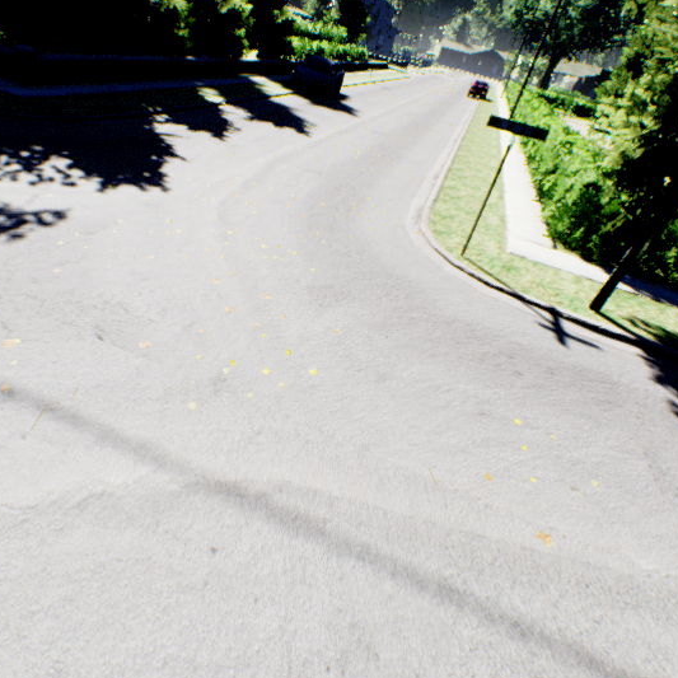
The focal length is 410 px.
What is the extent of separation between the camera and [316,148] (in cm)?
1307

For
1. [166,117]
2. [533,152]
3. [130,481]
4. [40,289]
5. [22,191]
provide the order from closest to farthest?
[130,481] → [40,289] → [22,191] → [166,117] → [533,152]

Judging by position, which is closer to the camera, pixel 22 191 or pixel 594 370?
pixel 594 370

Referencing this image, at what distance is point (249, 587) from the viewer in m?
2.91

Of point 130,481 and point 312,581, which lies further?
point 130,481

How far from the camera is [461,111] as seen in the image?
102ft

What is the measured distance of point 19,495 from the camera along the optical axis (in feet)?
9.89

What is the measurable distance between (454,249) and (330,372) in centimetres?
492

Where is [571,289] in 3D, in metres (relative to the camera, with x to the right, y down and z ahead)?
(4.56, -0.99, 8.12)

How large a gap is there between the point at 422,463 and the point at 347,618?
1593 mm

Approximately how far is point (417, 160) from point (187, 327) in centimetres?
1259

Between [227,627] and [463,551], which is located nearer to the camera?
[227,627]

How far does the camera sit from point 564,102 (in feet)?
174

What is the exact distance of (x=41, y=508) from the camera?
298 centimetres

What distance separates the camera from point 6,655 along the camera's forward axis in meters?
2.34

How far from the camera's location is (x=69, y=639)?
8.08ft

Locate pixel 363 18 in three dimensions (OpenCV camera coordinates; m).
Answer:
(3.59, -48.13, 59.99)

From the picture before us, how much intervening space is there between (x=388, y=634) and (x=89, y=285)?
16.4ft

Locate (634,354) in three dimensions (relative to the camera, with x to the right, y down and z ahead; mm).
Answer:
(4840, 239, 6847)

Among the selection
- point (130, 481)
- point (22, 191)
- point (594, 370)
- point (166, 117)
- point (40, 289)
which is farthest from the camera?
point (166, 117)

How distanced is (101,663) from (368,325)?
172 inches

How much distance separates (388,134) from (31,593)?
18.8m

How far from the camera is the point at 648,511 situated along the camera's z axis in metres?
4.28
